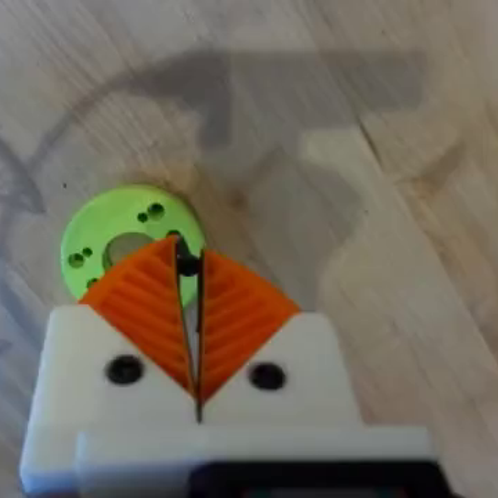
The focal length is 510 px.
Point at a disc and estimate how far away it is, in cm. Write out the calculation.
Position in the image: (134, 213)
Endpoints: (61, 256), (188, 209)
Size in pixels = √((188 - 61)² + (256 - 209)²) = 135 px
True size ≈ 8.1 cm
Distance from the camera = focal length × true size / size in pixels = 510 × 8.1 / 135 = 30.6 cm
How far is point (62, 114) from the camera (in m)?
0.295
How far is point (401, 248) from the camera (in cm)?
32.1
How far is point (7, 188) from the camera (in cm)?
30.9
